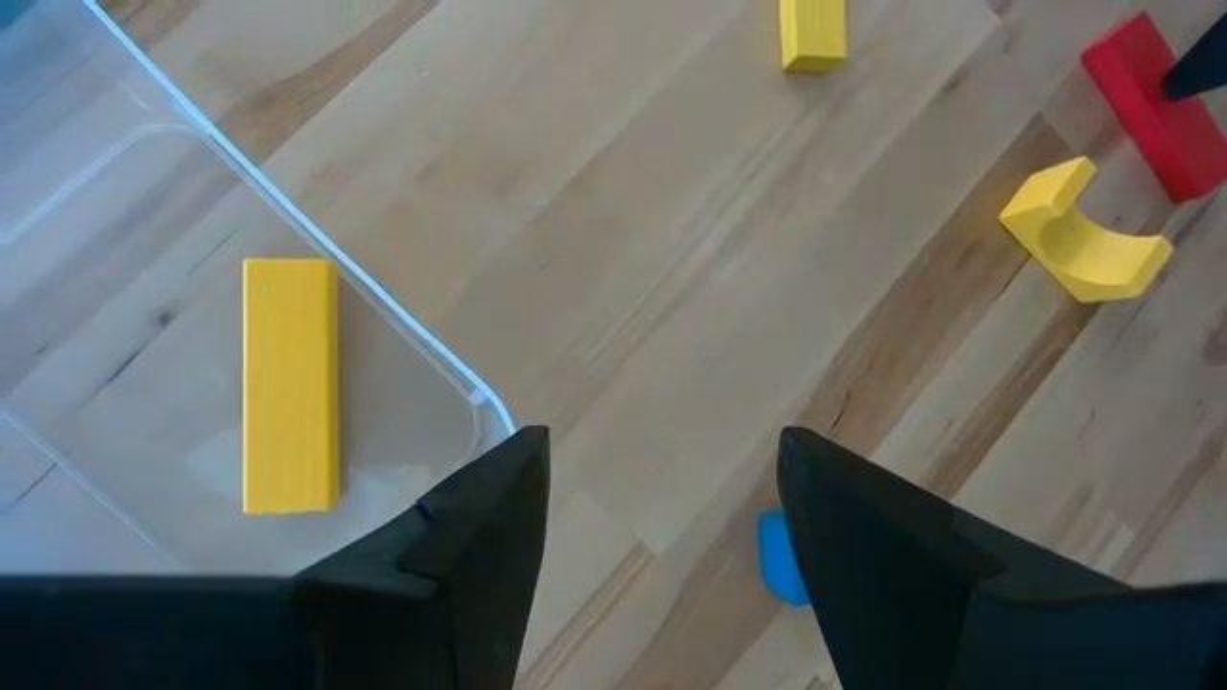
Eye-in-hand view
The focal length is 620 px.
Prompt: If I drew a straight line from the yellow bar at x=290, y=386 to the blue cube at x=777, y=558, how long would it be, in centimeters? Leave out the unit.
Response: 20.2

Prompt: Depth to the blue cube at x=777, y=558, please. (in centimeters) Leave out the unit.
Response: 26.0

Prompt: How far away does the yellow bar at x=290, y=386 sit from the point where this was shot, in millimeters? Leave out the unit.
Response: 219

